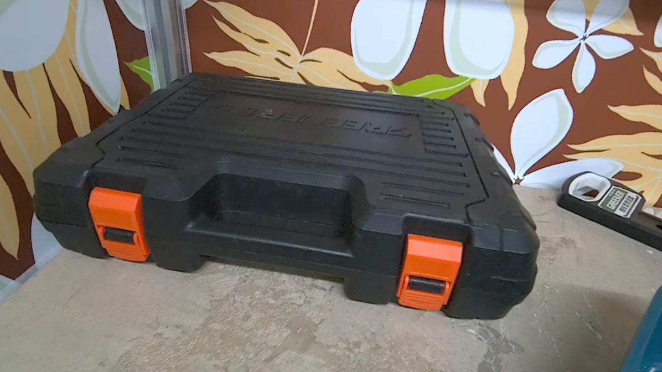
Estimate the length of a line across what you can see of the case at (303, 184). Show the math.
True size ≈ 35.0 cm
Edge pixels: (63, 145), (535, 223)
Apparent size = √((535 − 63)² + (223 − 145)²) = 478 px
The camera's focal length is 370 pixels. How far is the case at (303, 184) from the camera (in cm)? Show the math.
Distance = focal length × true size / apparent size = 370 × 35.0 / 478 = 27.1 cm
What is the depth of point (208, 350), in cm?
24.5
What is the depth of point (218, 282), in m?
0.293
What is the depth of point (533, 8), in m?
0.401
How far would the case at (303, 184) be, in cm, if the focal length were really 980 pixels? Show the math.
Distance = focal length × true size / apparent size = 980 × 35.0 / 478 = 71.8 cm
